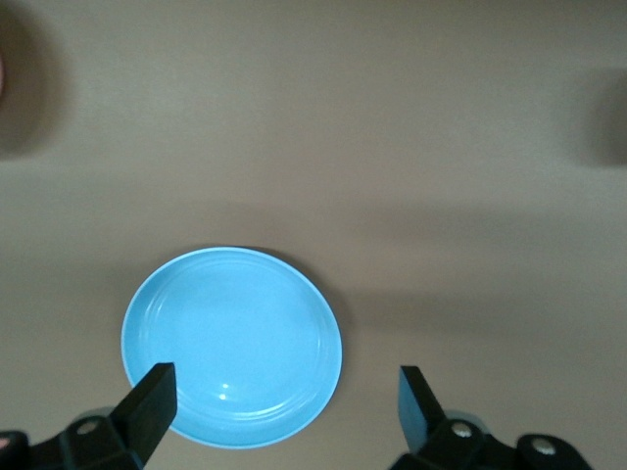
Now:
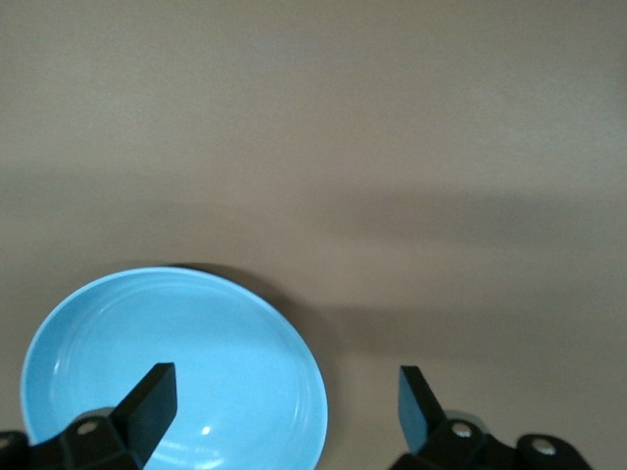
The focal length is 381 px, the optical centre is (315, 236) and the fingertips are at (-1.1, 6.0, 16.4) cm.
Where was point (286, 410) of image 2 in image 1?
[305, 368]
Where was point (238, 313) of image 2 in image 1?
[279, 290]
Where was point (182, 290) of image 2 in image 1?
[240, 266]
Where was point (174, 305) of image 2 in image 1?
[234, 278]
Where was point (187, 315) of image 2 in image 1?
[243, 286]
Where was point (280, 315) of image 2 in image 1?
[316, 288]
